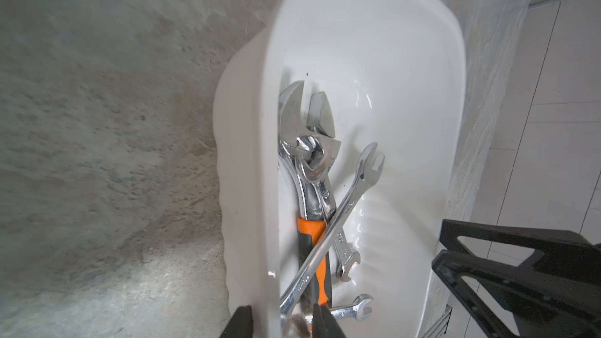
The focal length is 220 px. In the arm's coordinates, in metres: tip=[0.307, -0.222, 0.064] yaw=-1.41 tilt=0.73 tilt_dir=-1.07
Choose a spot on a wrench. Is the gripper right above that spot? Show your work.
Wrench: at (371, 164)
Going straight down, the gripper lands at: (231, 253)
Error right in the picture: about 0.104 m
Error up in the picture: about 0.043 m
Picture right, in the arm's axes = (cos(yaw), sin(yaw)) = (cos(-1.41), sin(-1.41)) = (0.160, -0.987)
Picture up, in the arm's axes = (-sin(yaw), cos(yaw)) = (0.987, 0.160)
Move = error right * picture right + error up * picture up = 0.104 * (0.160, -0.987) + 0.043 * (0.987, 0.160) = (0.059, -0.096) m
New position = tip + move = (0.307, -0.222) + (0.059, -0.096) = (0.366, -0.318) m
Distance to move = sqrt(0.059^2 + (-0.096)^2) = 0.113 m
Lined up (within 0.02 m)? 0.113 >= 0.02, so no
